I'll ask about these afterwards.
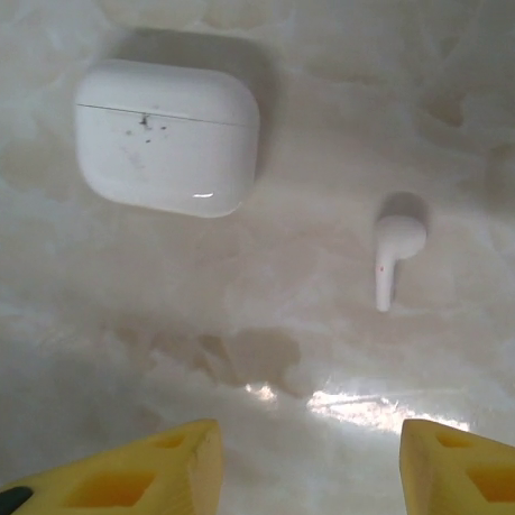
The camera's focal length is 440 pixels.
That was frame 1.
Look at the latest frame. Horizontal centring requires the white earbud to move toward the left.
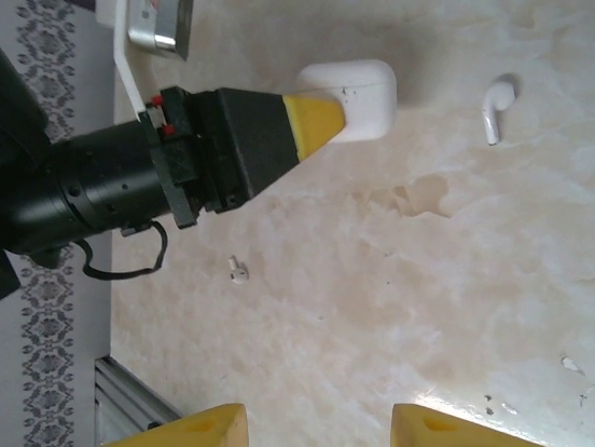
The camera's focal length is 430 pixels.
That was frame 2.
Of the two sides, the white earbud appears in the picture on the right.
